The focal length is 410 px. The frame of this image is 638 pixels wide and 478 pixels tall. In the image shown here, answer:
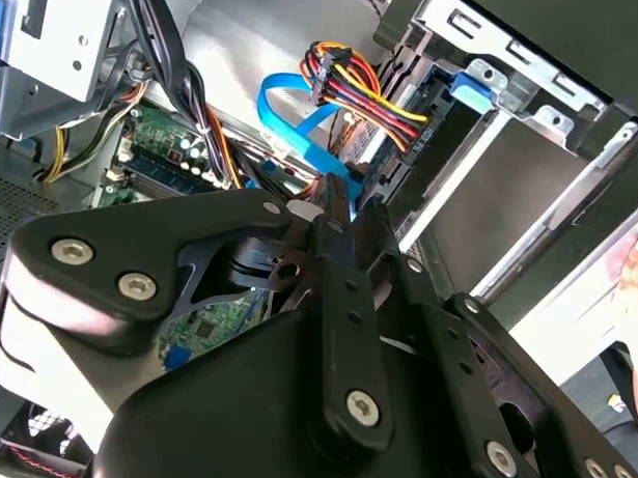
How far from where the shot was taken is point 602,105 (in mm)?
152

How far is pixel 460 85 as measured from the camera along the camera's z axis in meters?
0.156

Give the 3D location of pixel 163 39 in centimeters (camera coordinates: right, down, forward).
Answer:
(-7.2, -9.2, 18.8)

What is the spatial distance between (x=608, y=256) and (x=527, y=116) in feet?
0.943

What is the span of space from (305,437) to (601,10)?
158 millimetres

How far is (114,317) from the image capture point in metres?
0.067

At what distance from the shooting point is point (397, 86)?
0.207m

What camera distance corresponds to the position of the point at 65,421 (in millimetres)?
330

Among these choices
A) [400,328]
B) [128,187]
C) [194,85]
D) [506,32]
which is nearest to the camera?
[400,328]

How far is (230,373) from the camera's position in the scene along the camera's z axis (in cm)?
7.1

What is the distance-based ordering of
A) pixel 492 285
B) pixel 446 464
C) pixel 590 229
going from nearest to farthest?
pixel 446 464 → pixel 590 229 → pixel 492 285

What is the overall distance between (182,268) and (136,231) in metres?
0.013

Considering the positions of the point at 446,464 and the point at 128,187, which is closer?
the point at 446,464

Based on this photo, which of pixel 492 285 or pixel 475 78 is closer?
pixel 475 78

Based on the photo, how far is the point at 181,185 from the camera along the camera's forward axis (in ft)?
1.037

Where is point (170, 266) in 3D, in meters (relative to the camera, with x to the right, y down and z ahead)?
(-0.029, 0.005, 0.079)

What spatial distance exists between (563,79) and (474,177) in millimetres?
150

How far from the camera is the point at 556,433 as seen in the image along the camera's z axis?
88 millimetres

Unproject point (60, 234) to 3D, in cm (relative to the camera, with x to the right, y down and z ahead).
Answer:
(-4.7, -0.1, 7.4)

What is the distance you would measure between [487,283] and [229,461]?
16.5 cm

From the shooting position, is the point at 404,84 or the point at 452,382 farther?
the point at 404,84

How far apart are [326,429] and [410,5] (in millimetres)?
136

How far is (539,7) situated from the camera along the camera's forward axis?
0.133m
